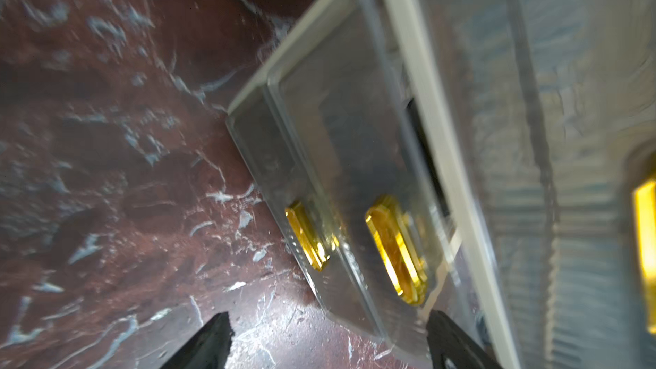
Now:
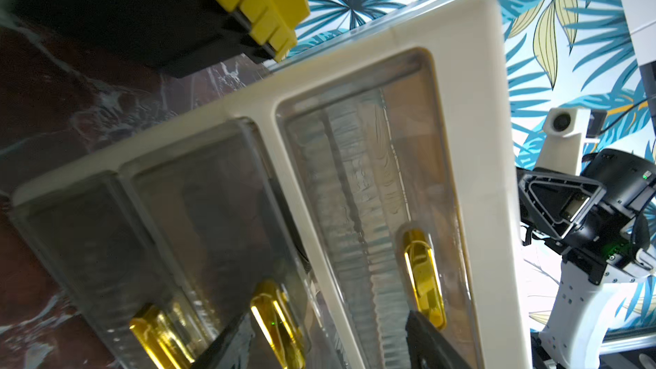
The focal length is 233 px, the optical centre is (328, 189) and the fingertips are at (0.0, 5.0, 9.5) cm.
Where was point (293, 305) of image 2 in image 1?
[417, 233]
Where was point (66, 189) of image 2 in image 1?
[245, 101]
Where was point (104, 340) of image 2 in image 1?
[277, 222]
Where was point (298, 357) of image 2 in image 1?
[414, 286]
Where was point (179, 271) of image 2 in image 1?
[314, 178]
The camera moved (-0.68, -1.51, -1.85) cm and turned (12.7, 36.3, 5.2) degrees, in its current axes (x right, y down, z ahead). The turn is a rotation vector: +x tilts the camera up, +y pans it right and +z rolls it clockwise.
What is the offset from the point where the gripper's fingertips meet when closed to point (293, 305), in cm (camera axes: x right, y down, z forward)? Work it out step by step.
Match in image 1: (417, 233)
Lens distortion: small
With the camera's turn undone = (417, 233) rotated by (-12.7, -36.3, -5.2) degrees = (270, 287)
Shift in x = 270 - 293 = -23 px
Pixels from centre = 270 - 328 = -58 px
Depth = (focal length * move right - pixels from centre * move ahead) / shift = (233 * (-0.68) - (-58) * (-1.85)) / (-23) = (-158.44 - 107.3) / (-23) = -265.74 / (-23) = 11.6 cm
Right of the camera: about -1.7 cm
Down from the camera: about 5.3 cm
From the fingertips = (right, down, depth) - fingertips = (-1.7, 5.3, 11.6) - (0.0, 5.0, 9.5) = (-1.7, 0.3, 2.1) cm
Between the fingers? no
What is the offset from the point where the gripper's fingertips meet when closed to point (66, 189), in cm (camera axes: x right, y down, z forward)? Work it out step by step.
Match in image 1: (245, 101)
Lens distortion: small
With the camera's turn undone = (245, 101) rotated by (-12.7, -36.3, -5.2) degrees = (-8, 142)
Shift in x = -8 - 66 = -74 px
Pixels from centre = -8 - 328 = -336 px
Depth = (focal length * move right - pixels from centre * move ahead) / shift = (233 * (-0.68) - (-336) * (-1.85)) / (-74) = (-158.44 - 621.6) / (-74) = -780.04 / (-74) = 10.5 cm
Right of the camera = (x - centre x) * depth / focal length = (66 - 328) * 10.5 / 233 = -11.8 cm
Down from the camera = (y - centre y) * depth / focal length = (189 - 189) * 10.5 / 233 = 0.0 cm
From the fingertips = (right, down, depth) - fingertips = (-11.8, 0.0, 10.5) - (0.0, 5.0, 9.5) = (-11.8, -5.0, 1.0) cm
Between the fingers? no
